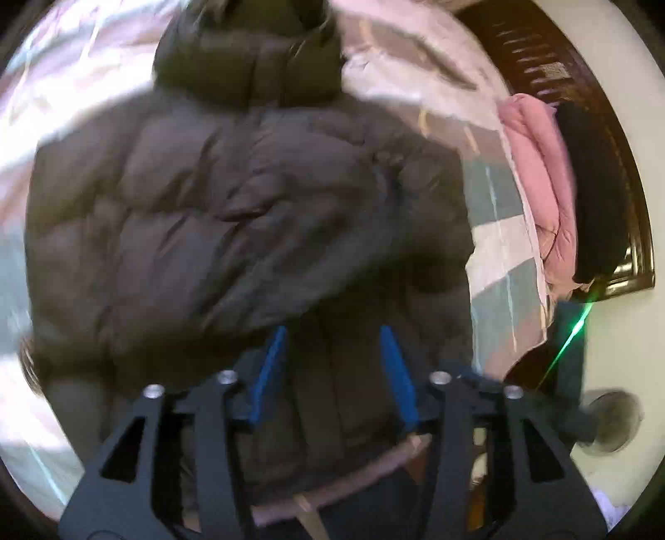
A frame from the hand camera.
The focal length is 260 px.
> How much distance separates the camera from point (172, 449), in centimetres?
Roughly 5.2 centimetres.
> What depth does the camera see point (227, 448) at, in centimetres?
Roughly 4.8 centimetres.
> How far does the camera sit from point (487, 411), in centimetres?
Roughly 6.2 centimetres.
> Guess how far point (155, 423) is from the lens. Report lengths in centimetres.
Roughly 5.1 centimetres.
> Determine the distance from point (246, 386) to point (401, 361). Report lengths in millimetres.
Roughly 55 millimetres.
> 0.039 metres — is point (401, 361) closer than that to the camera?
Nope.
